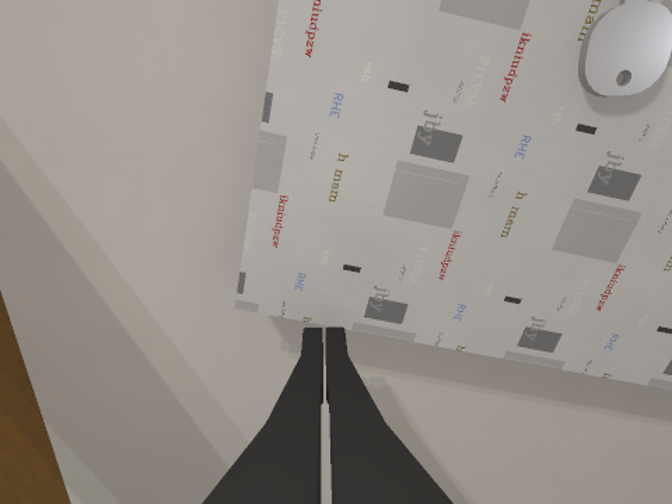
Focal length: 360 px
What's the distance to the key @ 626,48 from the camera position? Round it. 10 cm
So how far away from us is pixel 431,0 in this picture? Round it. 10 cm
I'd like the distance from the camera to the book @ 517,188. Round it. 11 cm
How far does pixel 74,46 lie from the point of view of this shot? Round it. 11 cm
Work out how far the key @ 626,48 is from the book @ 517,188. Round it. 4 cm
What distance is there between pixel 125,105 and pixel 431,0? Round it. 10 cm
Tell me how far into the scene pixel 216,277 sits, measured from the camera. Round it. 14 cm
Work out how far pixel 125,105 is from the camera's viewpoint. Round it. 12 cm
